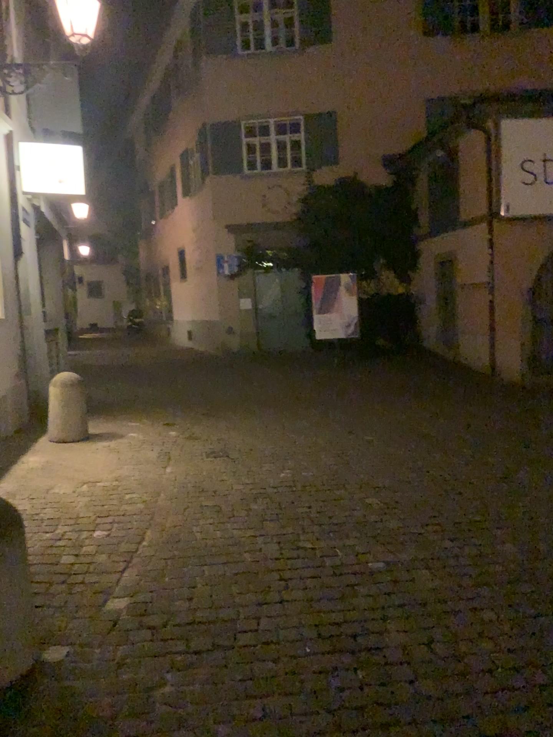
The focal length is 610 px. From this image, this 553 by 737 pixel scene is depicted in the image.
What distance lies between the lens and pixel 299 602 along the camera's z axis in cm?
292

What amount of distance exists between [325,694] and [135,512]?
217cm

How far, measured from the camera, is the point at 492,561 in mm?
3367

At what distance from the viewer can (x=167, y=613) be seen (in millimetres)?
2809

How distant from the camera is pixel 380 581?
3.12 meters

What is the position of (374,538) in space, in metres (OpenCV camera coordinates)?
(0.60, 1.07, 3.68)

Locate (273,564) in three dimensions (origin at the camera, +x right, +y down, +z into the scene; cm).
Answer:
(-1, 111, 333)

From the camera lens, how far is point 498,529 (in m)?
3.80

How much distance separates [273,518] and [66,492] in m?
1.62

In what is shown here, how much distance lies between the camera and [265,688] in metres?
2.27

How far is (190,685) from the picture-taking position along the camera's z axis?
229 centimetres

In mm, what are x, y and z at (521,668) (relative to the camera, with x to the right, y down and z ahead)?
(973, 1217, 2424)

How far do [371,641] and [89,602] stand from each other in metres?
1.33

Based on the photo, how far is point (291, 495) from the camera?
4426 millimetres

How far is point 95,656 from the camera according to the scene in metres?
2.48
